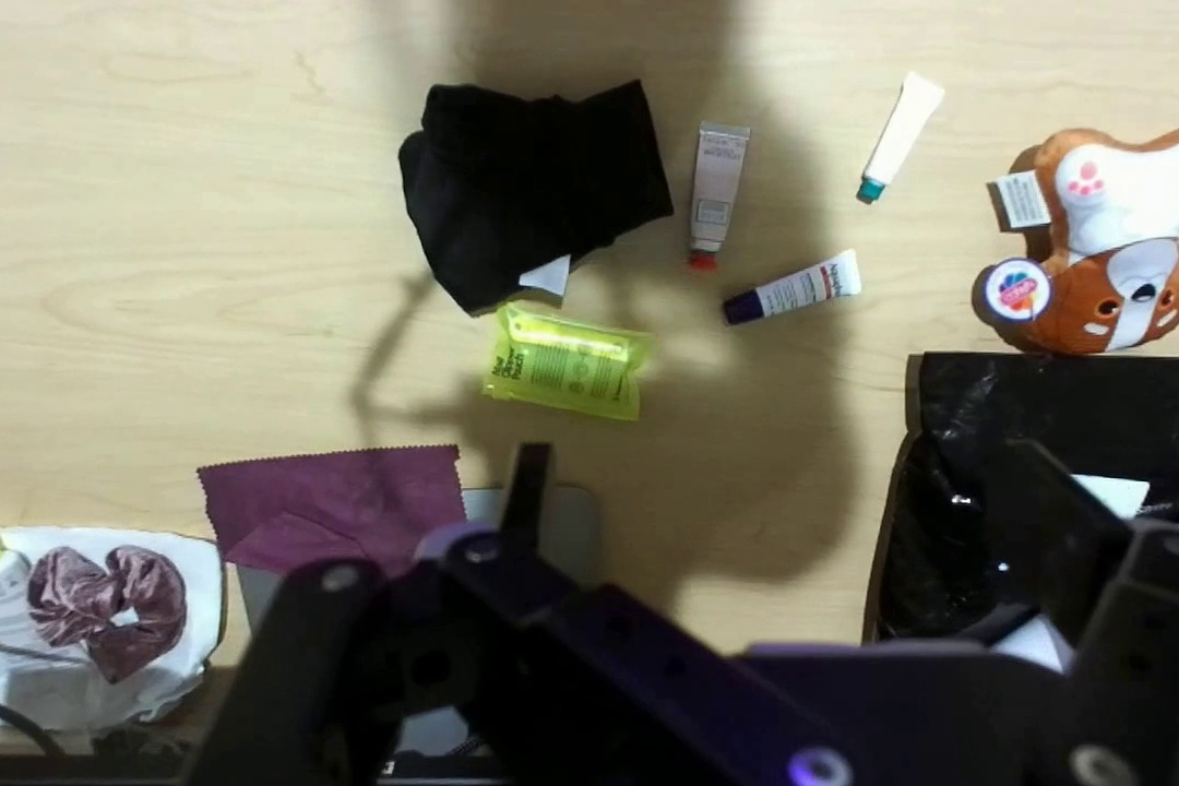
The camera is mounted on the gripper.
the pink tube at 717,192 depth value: 45.0 centimetres
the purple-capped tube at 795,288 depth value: 47.4 centimetres
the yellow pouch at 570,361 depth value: 48.1 centimetres
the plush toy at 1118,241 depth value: 44.2 centimetres
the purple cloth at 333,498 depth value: 51.7 centimetres
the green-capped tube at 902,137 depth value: 45.4 centimetres
